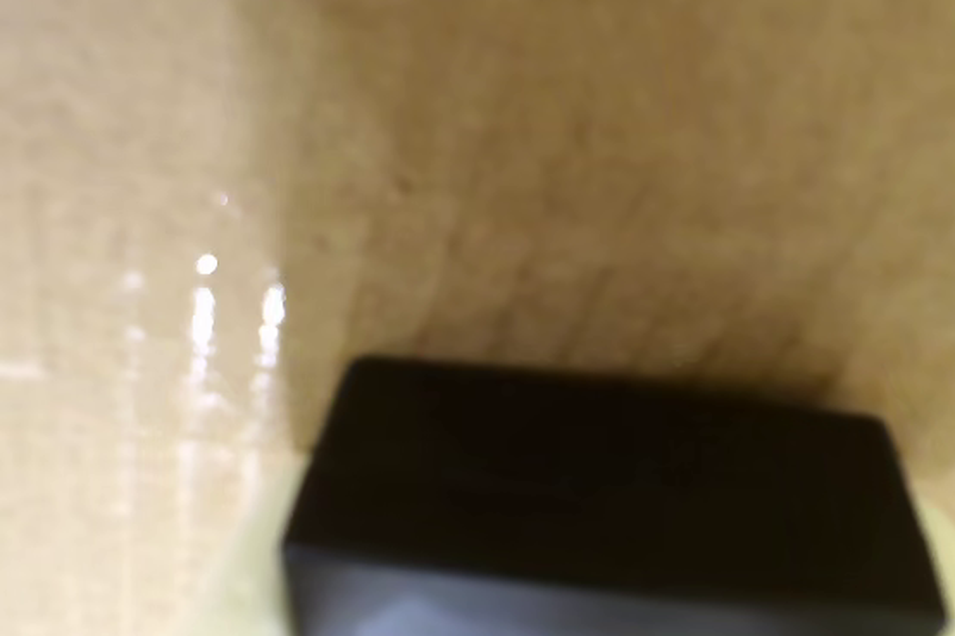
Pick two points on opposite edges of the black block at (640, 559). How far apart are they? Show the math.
Actual size: about 4.0 cm
Edge pixels: (288, 527), (937, 587)
Size in pixels = sqrt((937 - 288)^2 + (587 - 527)^2) = 652 px
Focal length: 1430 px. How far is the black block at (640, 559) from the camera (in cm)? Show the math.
Depth = focal length * actual size / size in pixels = 1430 * 4.0 / 652 = 8.8 cm
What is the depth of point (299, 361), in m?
0.102
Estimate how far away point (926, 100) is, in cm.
8.9
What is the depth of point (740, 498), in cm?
9.3
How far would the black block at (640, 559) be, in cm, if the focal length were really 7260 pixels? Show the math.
Depth = focal length * actual size / size in pixels = 7260 * 4.0 / 652 = 44.5 cm
